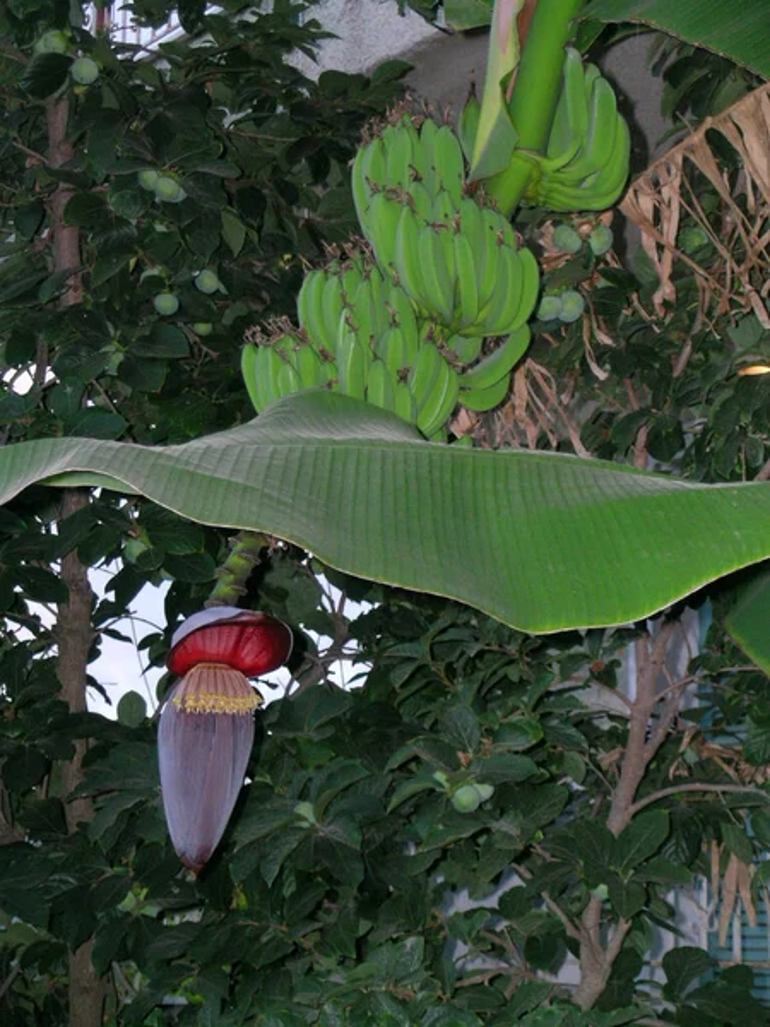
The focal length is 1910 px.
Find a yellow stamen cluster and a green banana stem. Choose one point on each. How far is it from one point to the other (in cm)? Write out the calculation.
Yellow stamen cluster: at (216, 692), depth ≈ 213.9 cm
Green banana stem: at (236, 569), depth ≈ 207.6 cm
Offset across the image ≈ 14.3 cm
Depth offset = 213.9 - 207.6 = 6.3 cm
Straight-line distance = sqrt(offset across the image^2 + depth offset^2) = sqrt(14.3^2 + 6.3^2) = 15.6 cm
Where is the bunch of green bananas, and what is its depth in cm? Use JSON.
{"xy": [409, 293], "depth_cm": 253.8}
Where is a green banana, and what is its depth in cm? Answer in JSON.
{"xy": [594, 137], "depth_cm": 259.4}
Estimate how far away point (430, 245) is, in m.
2.473
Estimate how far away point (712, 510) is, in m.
1.796
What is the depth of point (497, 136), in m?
2.307
